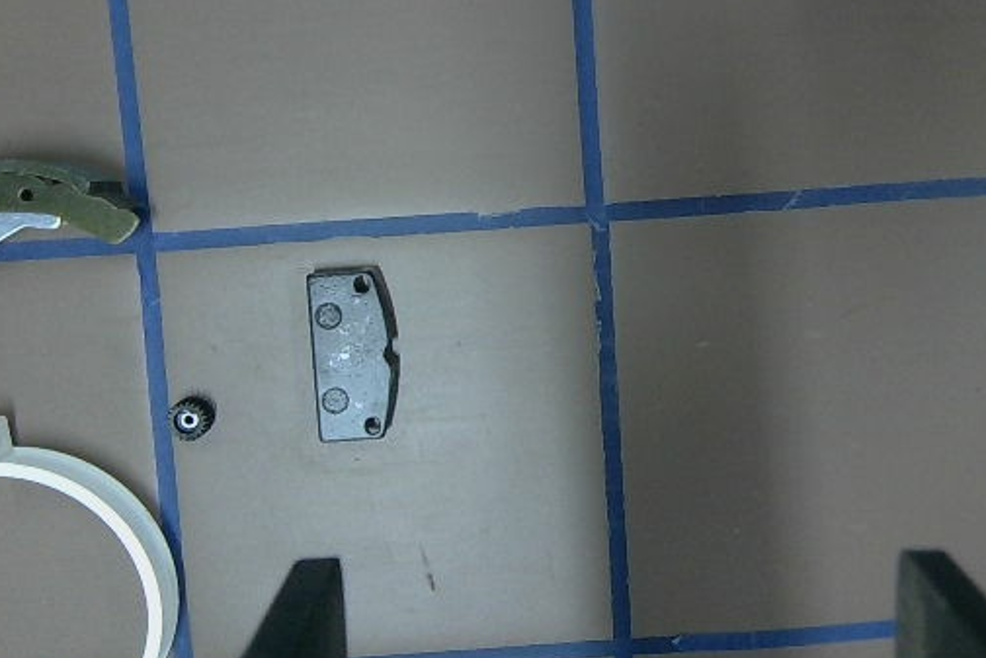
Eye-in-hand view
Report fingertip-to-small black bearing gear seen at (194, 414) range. roughly 0.377 m
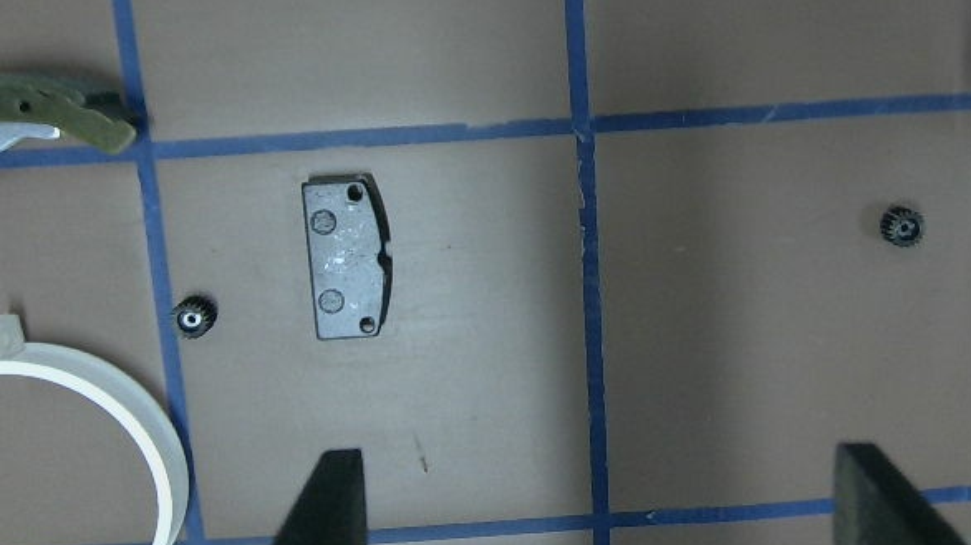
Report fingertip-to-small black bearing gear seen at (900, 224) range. roughly 0.331 m
